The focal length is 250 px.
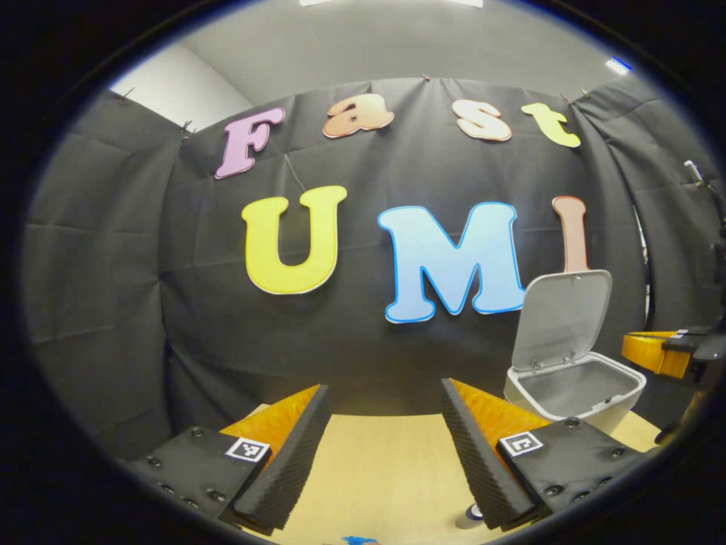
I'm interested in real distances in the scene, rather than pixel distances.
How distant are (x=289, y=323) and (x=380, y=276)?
0.297 m

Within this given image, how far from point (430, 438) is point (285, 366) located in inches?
18.74

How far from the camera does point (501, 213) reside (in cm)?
57.1

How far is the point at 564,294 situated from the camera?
0.301m

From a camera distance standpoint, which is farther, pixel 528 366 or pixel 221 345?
pixel 221 345

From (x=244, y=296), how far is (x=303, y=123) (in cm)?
69.6

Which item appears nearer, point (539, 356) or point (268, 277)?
point (539, 356)

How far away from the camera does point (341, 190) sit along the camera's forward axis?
2.134 feet

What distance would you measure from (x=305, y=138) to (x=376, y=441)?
1.064 m

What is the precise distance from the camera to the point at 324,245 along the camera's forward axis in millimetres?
644

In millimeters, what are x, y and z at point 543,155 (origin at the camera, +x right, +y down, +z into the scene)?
(605, -466, 564)

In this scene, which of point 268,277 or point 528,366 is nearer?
point 528,366

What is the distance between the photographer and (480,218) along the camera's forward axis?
581 millimetres

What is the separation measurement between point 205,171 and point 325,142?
524 mm

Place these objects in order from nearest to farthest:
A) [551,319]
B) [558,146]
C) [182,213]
[551,319] < [558,146] < [182,213]

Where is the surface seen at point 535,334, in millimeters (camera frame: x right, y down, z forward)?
(287, 117, 320)

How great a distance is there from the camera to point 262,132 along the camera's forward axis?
2.372 ft

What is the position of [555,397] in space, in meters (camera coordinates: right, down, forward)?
(0.393, 0.292, 0.316)

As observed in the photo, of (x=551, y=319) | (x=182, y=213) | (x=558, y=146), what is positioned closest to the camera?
(x=551, y=319)

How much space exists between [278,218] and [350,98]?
1.886ft

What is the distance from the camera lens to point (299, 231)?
66.3 centimetres

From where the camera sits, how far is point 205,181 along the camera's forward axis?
742mm

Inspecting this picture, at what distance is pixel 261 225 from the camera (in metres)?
0.675
